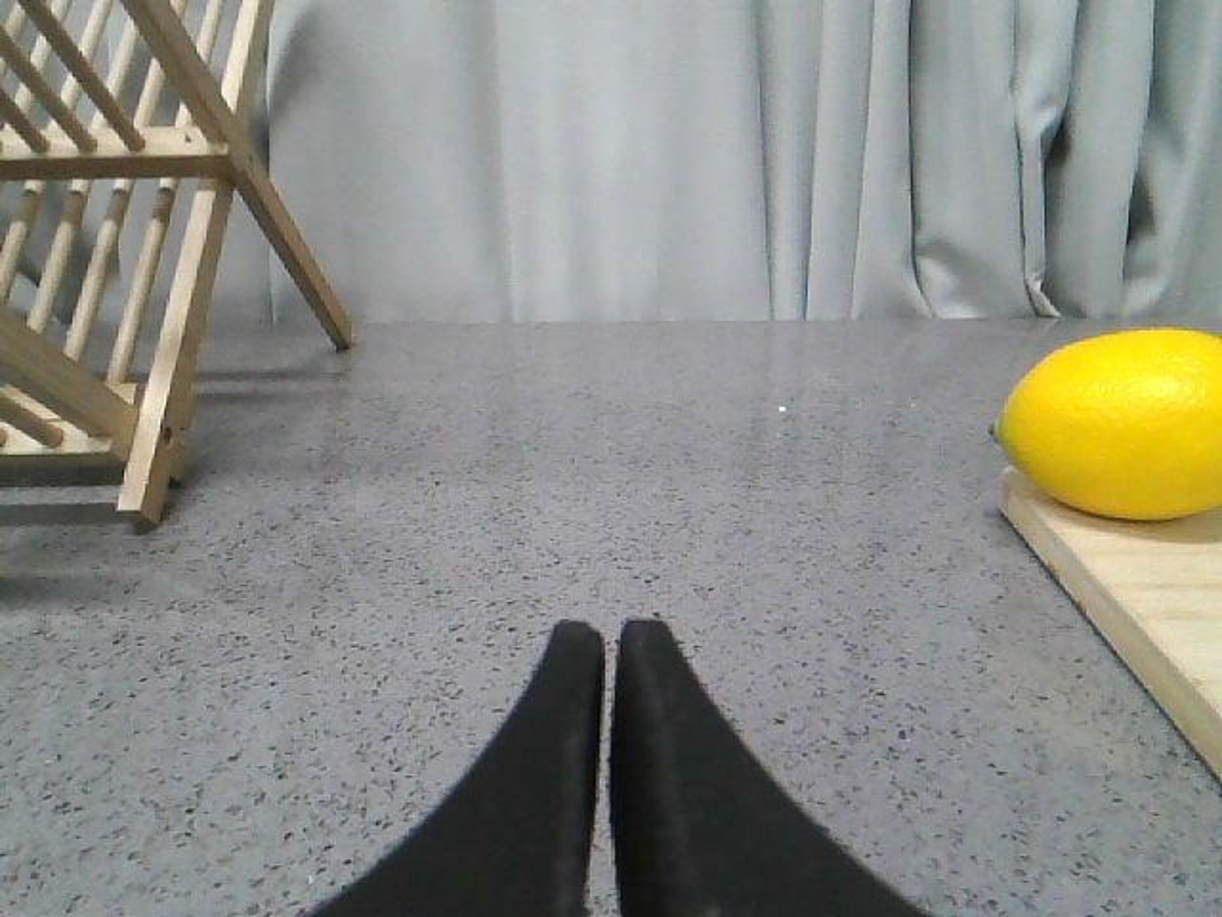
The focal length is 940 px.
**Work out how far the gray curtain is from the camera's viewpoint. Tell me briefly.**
The camera is 65 centimetres from the gray curtain.

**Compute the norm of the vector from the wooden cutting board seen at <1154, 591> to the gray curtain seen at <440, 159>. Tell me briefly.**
They're about 52 centimetres apart.

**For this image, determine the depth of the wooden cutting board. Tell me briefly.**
The wooden cutting board sits about 29 centimetres away.

